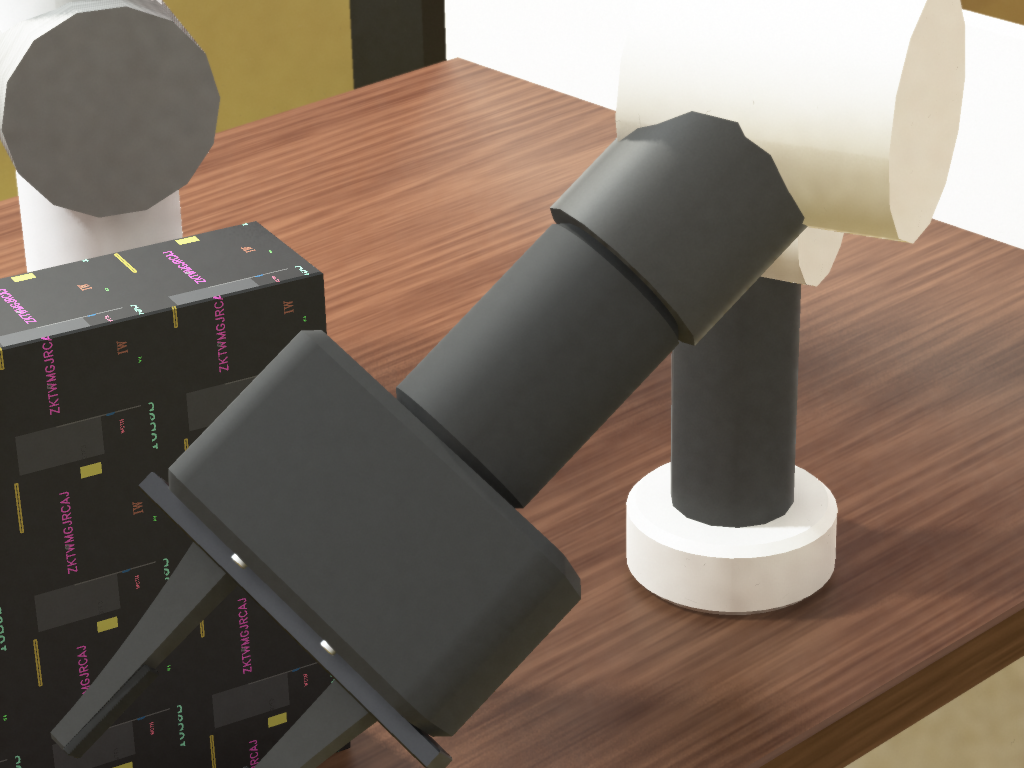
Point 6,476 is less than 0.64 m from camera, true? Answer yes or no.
no
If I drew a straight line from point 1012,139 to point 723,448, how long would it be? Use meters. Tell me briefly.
approx 0.436 m
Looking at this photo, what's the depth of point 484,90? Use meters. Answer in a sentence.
The camera is 1.716 m from point 484,90.
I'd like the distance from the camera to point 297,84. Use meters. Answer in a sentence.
The depth is 3.666 m.
